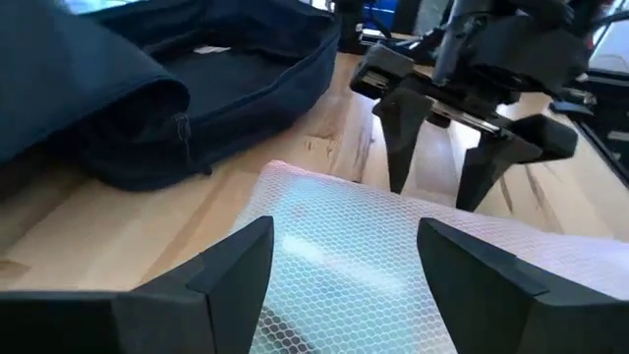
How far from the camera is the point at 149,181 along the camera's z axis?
28.7 cm

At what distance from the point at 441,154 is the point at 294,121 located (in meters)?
0.177

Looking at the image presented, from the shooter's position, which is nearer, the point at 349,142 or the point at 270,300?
the point at 270,300

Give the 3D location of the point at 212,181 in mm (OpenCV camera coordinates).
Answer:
(-103, 1, 314)

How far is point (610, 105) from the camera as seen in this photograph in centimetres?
53.5

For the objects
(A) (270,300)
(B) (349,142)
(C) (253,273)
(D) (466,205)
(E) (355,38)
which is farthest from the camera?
(E) (355,38)

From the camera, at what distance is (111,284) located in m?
0.225

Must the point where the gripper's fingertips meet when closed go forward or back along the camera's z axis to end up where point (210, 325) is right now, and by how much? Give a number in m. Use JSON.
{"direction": "back", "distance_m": 0.050}

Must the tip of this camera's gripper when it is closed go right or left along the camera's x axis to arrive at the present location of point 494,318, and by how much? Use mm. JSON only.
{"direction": "right", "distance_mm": 29}

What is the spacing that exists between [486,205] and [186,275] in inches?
12.09

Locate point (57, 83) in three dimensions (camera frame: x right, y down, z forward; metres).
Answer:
(-0.187, -0.070, 0.226)

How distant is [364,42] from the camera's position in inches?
22.78

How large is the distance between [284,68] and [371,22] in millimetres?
218

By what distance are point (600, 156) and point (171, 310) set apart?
49.8 centimetres

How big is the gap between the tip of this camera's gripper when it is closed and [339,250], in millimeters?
122

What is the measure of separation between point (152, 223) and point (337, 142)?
21.1cm

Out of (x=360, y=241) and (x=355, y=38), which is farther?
(x=355, y=38)

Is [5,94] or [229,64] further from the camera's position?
[229,64]

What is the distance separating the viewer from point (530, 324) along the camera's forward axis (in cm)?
6.0

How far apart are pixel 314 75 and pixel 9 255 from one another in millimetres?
317

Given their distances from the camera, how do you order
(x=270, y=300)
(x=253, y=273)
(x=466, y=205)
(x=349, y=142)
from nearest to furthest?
(x=253, y=273) < (x=270, y=300) < (x=466, y=205) < (x=349, y=142)

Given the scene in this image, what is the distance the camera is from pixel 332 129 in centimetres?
39.5

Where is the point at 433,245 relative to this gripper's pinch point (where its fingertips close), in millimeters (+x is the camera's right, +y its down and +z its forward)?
(25, 1, -14)

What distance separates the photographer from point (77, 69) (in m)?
0.233

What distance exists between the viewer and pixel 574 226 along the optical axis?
0.287m

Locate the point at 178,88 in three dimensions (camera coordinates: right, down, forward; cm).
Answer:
(-11.0, -7.2, 25.1)

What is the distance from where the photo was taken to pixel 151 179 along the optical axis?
11.26 inches
